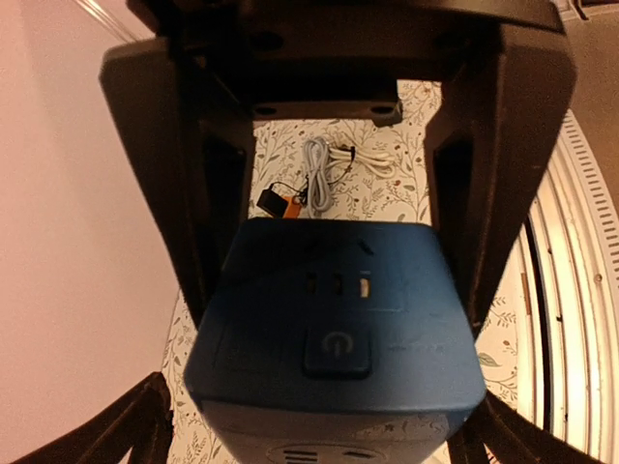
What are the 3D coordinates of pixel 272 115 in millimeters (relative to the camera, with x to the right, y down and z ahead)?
(-12, -39, 112)

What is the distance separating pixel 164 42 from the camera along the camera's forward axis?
5.4 cm

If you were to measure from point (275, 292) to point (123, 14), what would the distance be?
951 millimetres

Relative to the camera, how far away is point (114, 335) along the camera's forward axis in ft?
1.948

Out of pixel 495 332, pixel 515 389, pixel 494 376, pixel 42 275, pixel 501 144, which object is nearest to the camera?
pixel 501 144

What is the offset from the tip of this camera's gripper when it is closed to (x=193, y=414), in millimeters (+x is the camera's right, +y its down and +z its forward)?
(-223, 317, 461)

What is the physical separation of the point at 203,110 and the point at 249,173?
0.040 m

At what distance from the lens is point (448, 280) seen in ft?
0.242

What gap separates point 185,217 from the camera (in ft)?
0.220

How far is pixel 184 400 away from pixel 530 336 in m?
0.627

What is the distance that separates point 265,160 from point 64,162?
477 mm

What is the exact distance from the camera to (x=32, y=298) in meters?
0.461

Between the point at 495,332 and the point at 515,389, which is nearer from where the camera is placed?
the point at 515,389

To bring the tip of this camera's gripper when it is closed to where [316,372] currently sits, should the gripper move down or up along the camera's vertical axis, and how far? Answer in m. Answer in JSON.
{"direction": "up", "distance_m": 0.026}

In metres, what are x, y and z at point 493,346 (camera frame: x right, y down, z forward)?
(0.230, 0.148, 0.344)

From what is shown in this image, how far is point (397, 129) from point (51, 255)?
0.724 m

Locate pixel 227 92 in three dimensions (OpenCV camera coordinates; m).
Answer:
(-0.023, -0.040, 0.090)

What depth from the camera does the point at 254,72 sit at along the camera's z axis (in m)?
0.087

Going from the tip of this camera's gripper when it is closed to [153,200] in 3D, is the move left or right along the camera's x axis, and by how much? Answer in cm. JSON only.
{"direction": "left", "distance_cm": 3.4}

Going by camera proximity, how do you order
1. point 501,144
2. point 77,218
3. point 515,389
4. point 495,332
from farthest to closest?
point 77,218 → point 495,332 → point 515,389 → point 501,144

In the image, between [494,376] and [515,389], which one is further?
[494,376]

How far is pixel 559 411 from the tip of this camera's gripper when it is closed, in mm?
367

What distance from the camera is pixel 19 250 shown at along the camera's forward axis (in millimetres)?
456

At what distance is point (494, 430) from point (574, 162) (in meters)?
0.483

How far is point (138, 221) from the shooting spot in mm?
705

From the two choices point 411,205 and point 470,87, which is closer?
point 470,87

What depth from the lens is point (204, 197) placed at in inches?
2.87
